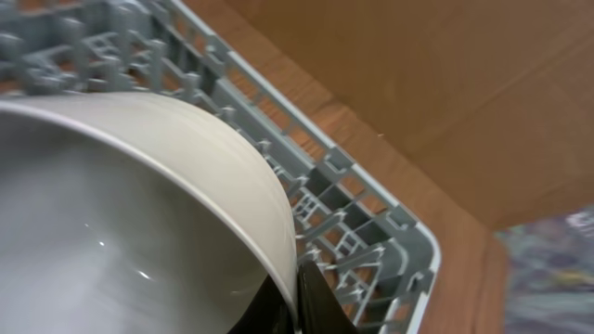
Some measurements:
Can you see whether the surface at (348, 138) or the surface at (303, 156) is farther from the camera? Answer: the surface at (348, 138)
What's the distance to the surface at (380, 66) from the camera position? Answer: 44.8 cm
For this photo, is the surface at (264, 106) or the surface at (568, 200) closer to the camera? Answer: the surface at (264, 106)
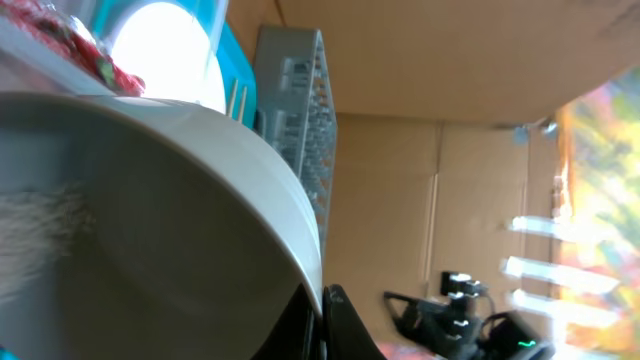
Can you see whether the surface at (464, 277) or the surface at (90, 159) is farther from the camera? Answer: the surface at (464, 277)
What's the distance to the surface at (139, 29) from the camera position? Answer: 26.0 cm
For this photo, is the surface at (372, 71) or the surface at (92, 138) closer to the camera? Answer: the surface at (92, 138)
